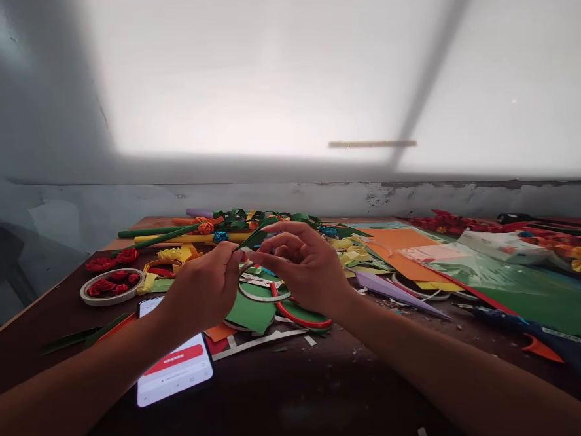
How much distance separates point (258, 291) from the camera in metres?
0.34

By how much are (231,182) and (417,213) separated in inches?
31.82

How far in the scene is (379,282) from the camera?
411 mm

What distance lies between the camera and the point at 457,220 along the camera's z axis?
2.539 feet

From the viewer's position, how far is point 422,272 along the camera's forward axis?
46.1 centimetres

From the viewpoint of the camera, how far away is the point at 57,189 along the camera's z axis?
558 millimetres

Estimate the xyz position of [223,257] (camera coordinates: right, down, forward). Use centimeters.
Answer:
(-7.0, 5.4, 20.4)

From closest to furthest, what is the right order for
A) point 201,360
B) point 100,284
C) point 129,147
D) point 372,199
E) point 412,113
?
point 201,360 < point 100,284 < point 129,147 < point 412,113 < point 372,199

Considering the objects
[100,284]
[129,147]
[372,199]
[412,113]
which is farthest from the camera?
[372,199]

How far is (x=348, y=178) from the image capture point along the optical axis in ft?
2.65

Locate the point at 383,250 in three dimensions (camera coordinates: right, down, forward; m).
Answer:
(0.216, 0.103, 0.545)

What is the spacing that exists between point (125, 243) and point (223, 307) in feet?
1.46

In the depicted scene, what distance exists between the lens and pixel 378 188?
2.846ft

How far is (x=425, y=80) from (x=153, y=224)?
3.182 ft

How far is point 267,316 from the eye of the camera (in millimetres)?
286

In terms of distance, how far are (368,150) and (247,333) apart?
764 millimetres

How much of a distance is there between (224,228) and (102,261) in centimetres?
26.7

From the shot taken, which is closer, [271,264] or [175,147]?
[271,264]

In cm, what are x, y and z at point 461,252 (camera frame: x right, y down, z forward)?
(40.9, 11.1, 59.5)

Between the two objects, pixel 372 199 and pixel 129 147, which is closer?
pixel 129 147

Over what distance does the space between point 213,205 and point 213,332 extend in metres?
0.55

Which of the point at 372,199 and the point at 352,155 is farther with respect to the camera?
the point at 372,199

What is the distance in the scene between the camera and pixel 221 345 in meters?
0.24
